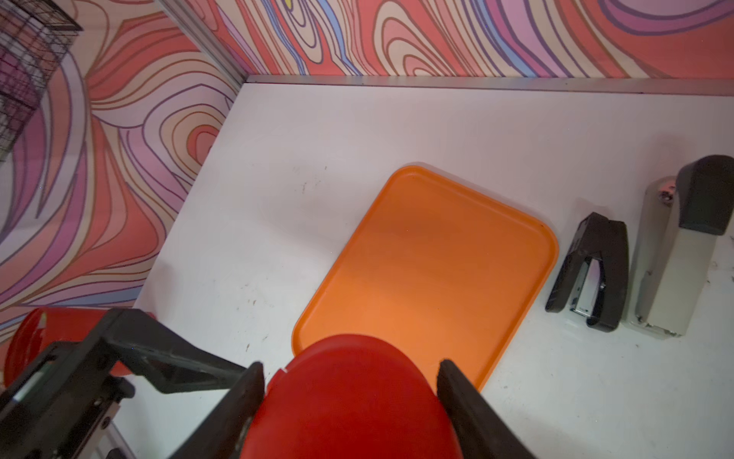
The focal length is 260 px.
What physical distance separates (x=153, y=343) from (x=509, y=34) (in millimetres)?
497

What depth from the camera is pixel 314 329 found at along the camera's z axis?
374mm

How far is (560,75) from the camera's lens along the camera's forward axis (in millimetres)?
369

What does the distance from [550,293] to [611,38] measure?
298 mm

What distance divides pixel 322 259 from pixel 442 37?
1.206 feet

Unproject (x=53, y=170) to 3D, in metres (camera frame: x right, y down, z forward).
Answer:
(-0.543, -0.098, 0.462)

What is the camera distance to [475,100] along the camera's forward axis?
39.0 cm

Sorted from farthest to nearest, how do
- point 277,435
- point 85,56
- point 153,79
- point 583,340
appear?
point 153,79
point 85,56
point 583,340
point 277,435

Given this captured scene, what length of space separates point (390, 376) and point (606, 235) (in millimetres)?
301

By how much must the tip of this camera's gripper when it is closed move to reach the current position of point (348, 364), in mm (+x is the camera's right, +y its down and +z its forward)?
(-2, -10, -12)

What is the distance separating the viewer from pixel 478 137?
37.1 centimetres

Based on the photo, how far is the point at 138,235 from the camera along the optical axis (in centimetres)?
59.7

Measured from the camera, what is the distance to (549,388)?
10.26 inches

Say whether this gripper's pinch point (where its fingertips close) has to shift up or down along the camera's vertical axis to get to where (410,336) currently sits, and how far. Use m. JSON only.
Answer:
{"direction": "down", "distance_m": 0.074}

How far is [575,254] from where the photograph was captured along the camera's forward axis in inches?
10.31

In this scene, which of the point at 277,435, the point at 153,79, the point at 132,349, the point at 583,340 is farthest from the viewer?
the point at 153,79

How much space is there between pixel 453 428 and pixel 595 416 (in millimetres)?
276

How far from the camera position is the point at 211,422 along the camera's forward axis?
2.63 inches

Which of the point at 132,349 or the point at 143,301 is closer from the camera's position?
the point at 132,349

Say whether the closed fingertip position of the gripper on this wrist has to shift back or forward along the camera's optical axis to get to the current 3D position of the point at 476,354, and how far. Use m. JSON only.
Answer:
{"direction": "forward", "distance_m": 0.194}

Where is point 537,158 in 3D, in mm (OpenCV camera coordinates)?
(236, -84, 331)

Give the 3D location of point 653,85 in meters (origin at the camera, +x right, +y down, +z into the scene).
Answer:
(0.367, -0.163, 0.315)

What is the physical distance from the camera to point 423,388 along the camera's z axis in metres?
0.085

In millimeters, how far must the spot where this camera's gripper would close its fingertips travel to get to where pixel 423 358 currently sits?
246

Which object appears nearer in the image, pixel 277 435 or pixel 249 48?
pixel 277 435

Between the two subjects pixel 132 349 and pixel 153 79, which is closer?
pixel 132 349

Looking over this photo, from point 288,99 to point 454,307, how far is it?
0.508 m
